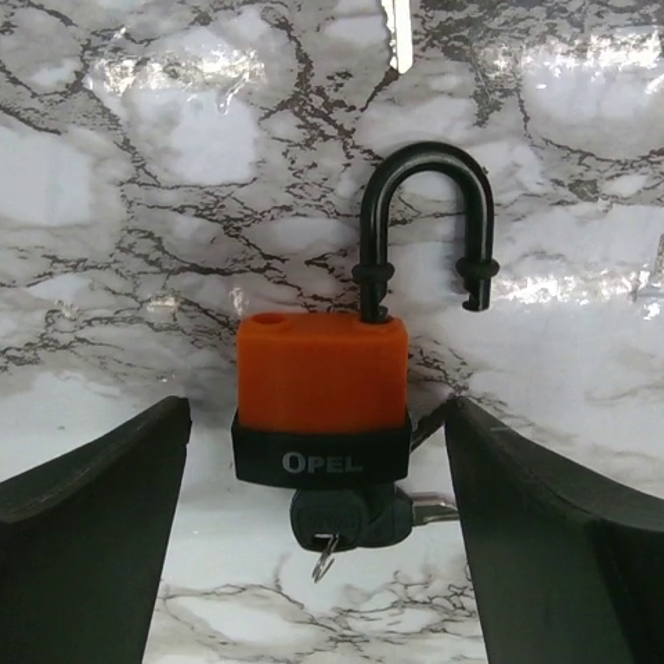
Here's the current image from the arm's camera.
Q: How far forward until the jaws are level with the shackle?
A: Around 2.9 cm.
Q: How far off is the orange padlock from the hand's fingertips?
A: Around 1.7 cm.
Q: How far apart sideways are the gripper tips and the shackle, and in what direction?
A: Right 2.7 cm.
